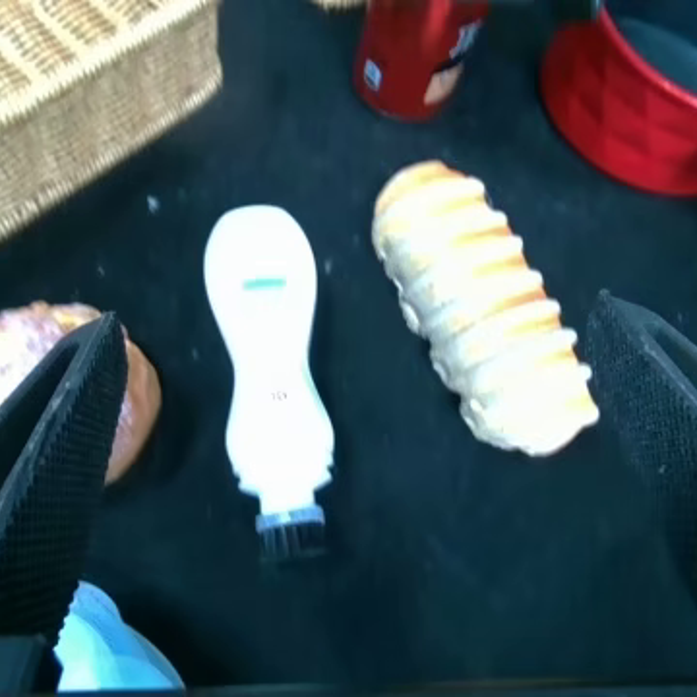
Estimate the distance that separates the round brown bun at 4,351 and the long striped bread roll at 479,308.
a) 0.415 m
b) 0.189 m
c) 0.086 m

b

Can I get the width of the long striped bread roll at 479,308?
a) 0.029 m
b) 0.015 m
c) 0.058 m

c

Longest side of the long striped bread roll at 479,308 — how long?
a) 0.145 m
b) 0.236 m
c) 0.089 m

a

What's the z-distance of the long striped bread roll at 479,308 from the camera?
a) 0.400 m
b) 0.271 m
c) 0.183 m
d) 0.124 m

b

